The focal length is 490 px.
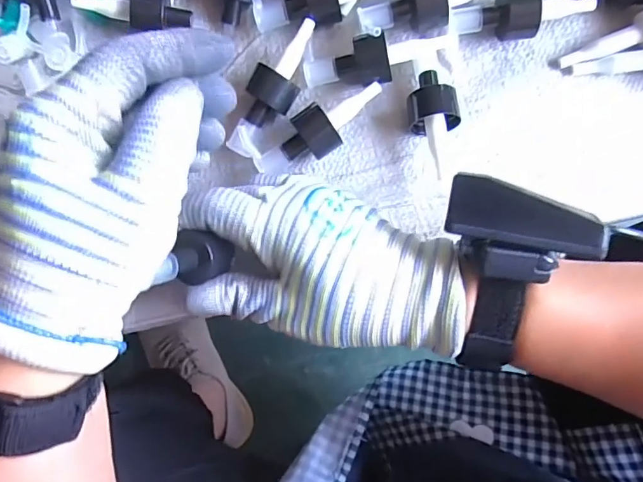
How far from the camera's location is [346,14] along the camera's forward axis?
0.319 metres

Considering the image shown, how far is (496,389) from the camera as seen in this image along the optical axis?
1.219 ft

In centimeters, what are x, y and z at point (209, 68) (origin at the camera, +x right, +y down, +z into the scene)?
(-5.0, -7.7, 21.9)

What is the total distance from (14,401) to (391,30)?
0.289 meters

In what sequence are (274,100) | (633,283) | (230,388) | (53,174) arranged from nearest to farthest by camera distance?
(53,174), (633,283), (274,100), (230,388)

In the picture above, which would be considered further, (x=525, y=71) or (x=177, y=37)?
(x=525, y=71)

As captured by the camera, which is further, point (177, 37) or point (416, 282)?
point (416, 282)

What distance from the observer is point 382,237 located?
0.832 ft

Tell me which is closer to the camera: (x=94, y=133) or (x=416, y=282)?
(x=94, y=133)

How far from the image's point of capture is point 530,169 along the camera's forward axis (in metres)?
0.324

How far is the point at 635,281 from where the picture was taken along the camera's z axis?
227mm

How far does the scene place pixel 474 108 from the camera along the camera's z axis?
0.318 meters

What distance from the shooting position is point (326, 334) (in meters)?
0.249

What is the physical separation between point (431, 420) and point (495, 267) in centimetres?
19.6

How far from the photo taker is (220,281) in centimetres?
26.0

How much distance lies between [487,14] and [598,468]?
30.7cm

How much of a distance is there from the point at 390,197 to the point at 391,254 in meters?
0.078

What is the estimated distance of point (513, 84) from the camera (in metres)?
0.318

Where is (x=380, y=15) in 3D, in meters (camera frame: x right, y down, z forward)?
(0.036, -0.138, 0.301)

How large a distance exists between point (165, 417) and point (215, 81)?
10.76 inches

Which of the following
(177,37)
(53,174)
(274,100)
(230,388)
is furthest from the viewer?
(230,388)

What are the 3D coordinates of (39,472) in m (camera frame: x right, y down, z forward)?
(-0.121, 0.099, 0.210)

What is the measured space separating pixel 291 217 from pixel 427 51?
0.505ft
